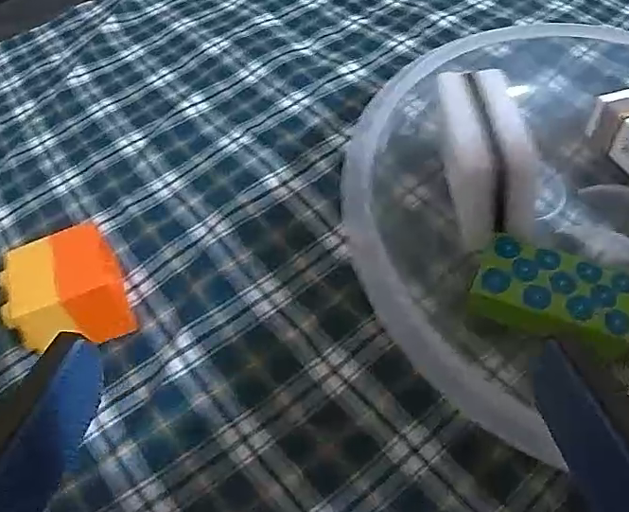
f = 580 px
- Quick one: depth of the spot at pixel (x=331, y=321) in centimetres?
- It's 20.5 cm away.
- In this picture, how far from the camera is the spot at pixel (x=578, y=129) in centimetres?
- It's roughly 25.6 cm from the lens.
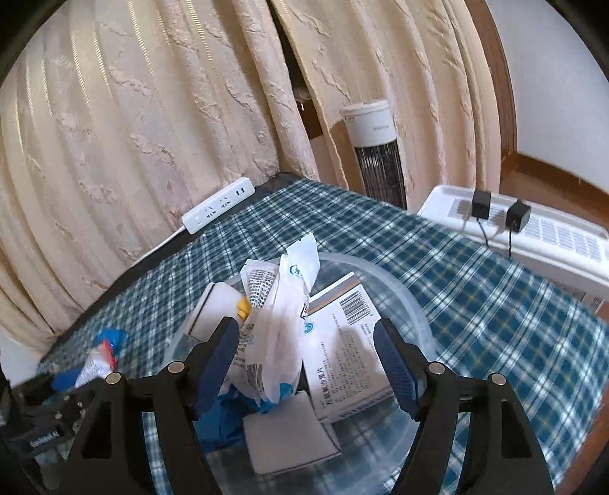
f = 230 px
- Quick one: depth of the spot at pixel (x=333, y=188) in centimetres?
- It's 39.6 cm away.
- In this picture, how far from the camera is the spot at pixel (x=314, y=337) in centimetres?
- It's roughly 15.8 cm from the lens.
